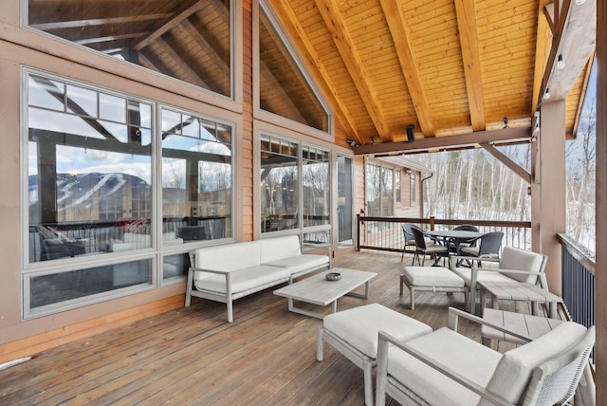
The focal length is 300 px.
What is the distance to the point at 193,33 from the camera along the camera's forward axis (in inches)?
171

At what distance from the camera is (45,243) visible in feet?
9.31

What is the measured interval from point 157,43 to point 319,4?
2.91m

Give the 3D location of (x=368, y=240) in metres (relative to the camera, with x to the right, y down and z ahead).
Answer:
(1.81, 1.04, 8.26)

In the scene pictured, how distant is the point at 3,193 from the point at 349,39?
5415 mm

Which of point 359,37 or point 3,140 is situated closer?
point 3,140

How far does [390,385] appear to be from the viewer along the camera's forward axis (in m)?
1.74

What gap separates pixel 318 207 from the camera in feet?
21.6

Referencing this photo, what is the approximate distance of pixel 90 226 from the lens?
10.4 ft

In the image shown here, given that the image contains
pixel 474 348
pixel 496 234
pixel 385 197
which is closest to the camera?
pixel 474 348

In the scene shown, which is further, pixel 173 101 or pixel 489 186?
pixel 489 186

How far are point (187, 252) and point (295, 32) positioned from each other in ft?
15.5

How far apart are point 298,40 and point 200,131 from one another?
321 centimetres

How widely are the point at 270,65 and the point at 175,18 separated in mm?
1794

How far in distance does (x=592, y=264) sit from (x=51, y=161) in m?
4.87

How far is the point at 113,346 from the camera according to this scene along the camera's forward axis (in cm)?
281

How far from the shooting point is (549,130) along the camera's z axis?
4250mm

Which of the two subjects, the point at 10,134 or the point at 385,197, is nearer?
the point at 10,134

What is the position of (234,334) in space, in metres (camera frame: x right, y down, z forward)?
(-0.71, 1.35, 3.05)

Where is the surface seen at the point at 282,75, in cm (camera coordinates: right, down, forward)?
(-42, -250, 581)

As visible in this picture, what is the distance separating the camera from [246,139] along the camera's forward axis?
487 cm

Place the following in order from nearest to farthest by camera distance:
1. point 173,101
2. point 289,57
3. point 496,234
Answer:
point 173,101 < point 496,234 < point 289,57

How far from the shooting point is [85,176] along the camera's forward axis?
3.16 metres
